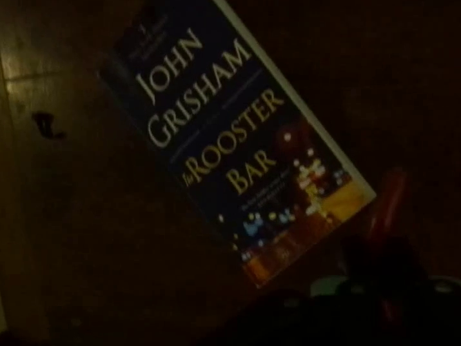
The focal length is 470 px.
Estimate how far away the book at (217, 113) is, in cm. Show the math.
Physical size ≈ 19.4 cm
Edge pixels: (139, 12), (317, 241)
Size in the image = √((317 - 139)² + (241 - 12)²) = 290 px
Depth = focal length × physical size / size in the image = 470 × 19.4 / 290 = 31.4 cm
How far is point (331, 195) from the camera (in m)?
0.294
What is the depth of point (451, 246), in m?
0.300
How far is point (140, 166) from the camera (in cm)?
37.5
